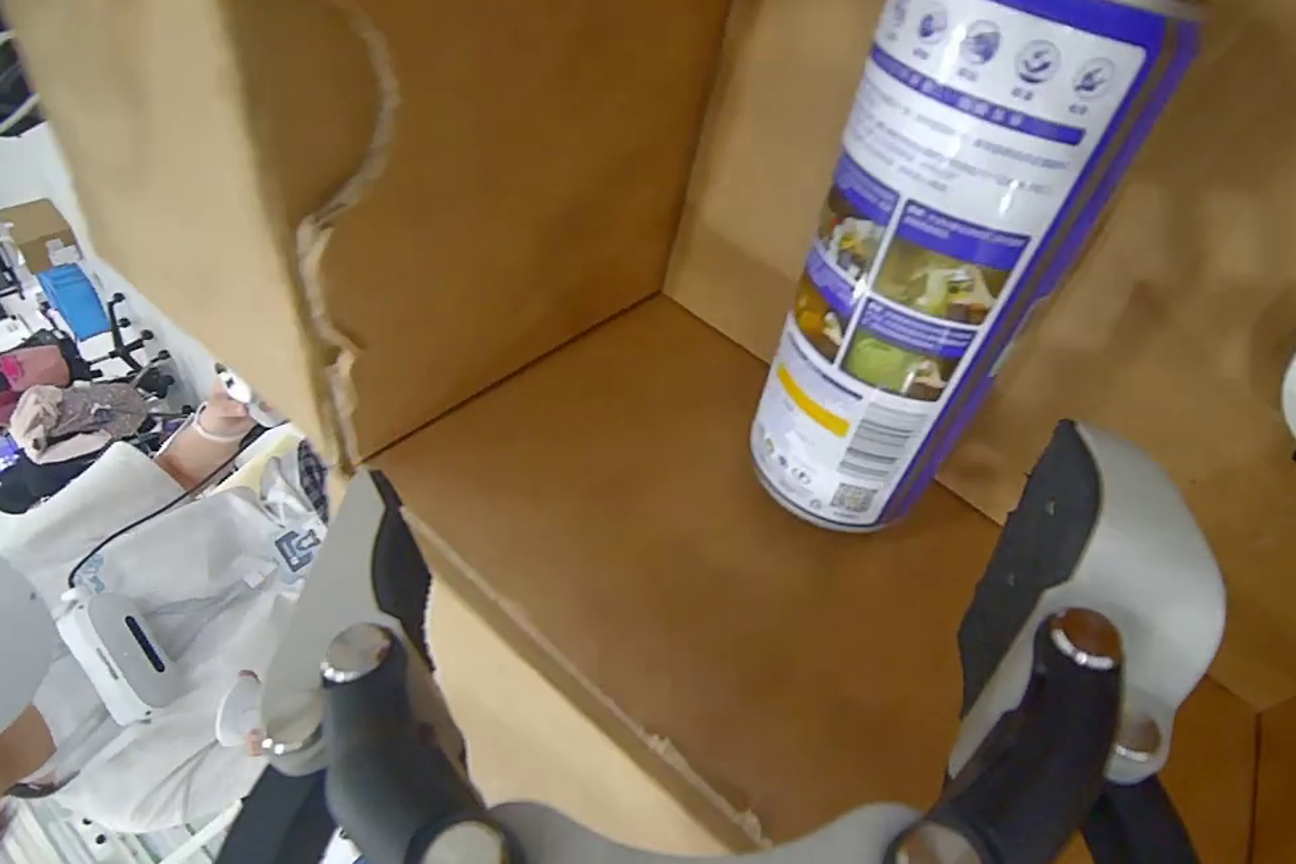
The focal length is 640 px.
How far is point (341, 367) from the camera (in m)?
0.170
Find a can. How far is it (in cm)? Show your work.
Position in the image: (960, 228)
Edges: (868, 53), (1113, 194)
Apparent size = √((1113 − 868)² + (194 − 53)²) = 283 px
Physical size ≈ 6.1 cm
Distance = focal length × physical size / apparent size = 640 × 6.1 / 283 = 13.8 cm
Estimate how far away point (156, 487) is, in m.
0.771
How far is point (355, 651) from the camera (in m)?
0.080
